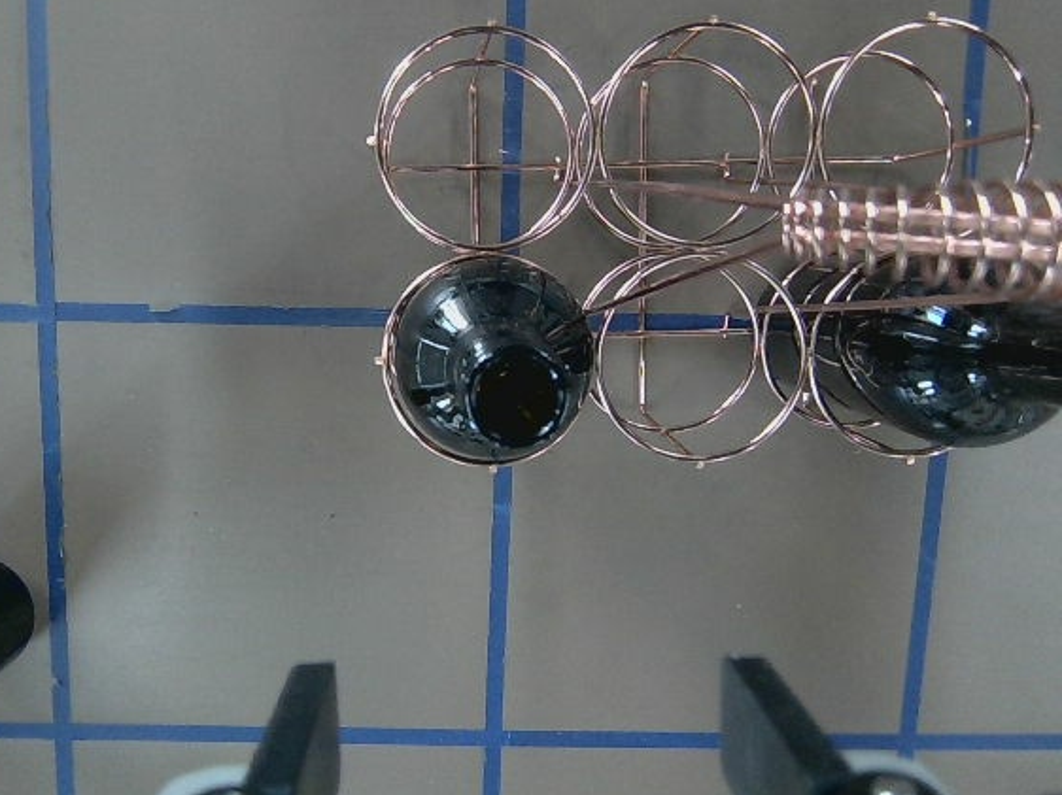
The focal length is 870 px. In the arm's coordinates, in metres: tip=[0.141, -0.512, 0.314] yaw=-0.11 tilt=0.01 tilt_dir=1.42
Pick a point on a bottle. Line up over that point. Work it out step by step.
Bottle: at (505, 342)
Where the gripper would land: (485, 432)
Error right in the image ≈ 0.000 m
Error up in the image ≈ 0.062 m
Image right, in the arm's axes = (cos(yaw), sin(yaw)) = (cos(-0.11), sin(-0.11)) = (0.994, -0.110)
Image up, in the arm's axes = (-sin(yaw), cos(yaw)) = (0.110, 0.994)
Move = error right × image right + error up × image up = 0.000 × (0.994, -0.110) + 0.062 × (0.110, 0.994) = (0.007, 0.062) m
Target = tip + move = (0.141, -0.512) + (0.007, 0.062) = (0.148, -0.450) m
Length of the move = √(0.007² + 0.062²) = 0.062 m
Lined up before moving (within 0.02 m)? 0.062 ≥ 0.02, so no
